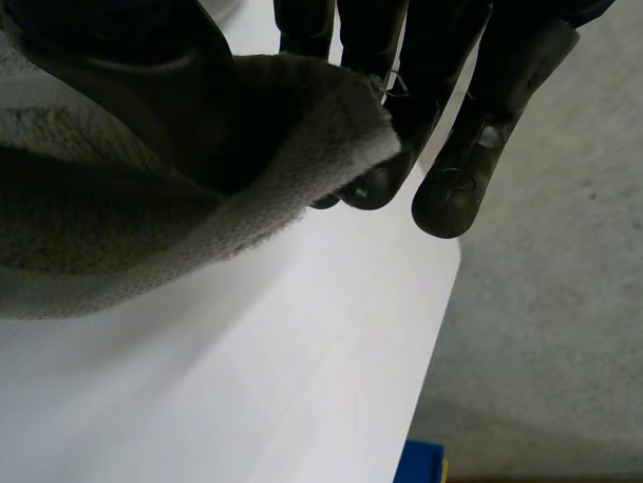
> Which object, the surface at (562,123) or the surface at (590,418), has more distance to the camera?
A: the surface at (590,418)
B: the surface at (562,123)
A: the surface at (590,418)
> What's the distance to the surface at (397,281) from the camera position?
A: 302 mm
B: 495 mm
B: 495 mm
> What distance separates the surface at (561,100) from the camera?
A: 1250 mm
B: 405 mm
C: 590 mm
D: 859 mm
C: 590 mm
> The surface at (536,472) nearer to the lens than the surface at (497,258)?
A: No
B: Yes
A: No
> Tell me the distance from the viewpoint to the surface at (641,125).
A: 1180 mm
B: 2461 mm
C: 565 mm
C: 565 mm
